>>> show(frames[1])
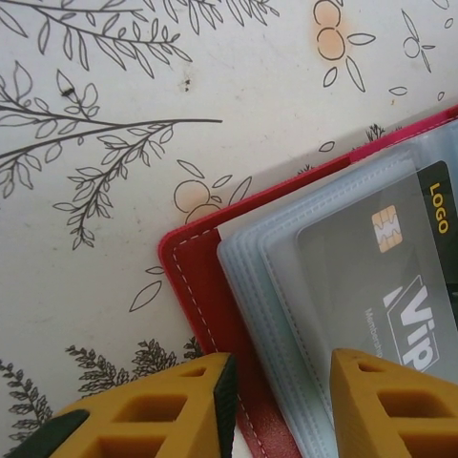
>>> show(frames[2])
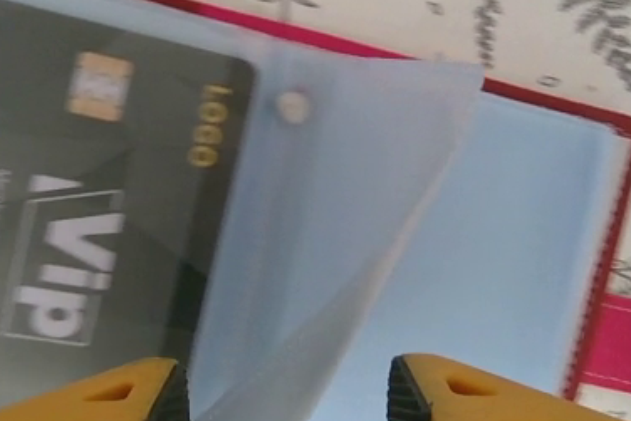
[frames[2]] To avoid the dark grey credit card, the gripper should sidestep right.
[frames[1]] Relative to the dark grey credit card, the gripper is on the left.
